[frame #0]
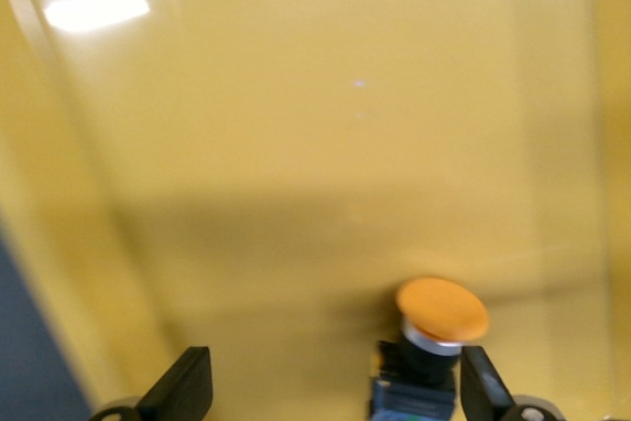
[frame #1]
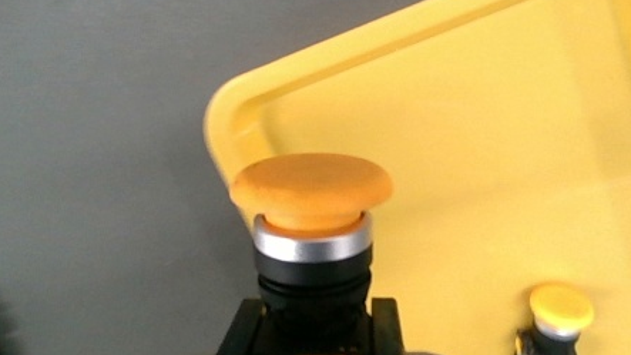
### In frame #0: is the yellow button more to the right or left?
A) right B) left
A

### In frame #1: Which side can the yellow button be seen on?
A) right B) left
A

